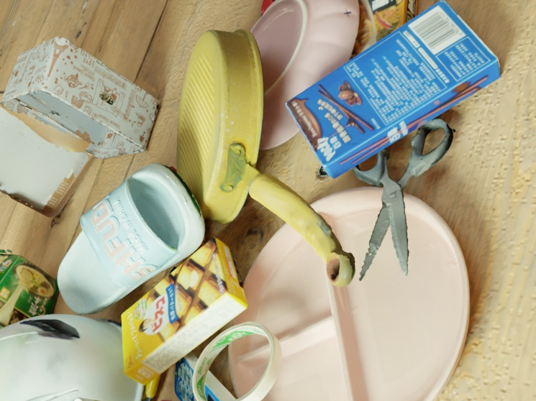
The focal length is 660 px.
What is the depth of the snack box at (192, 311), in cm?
64.8
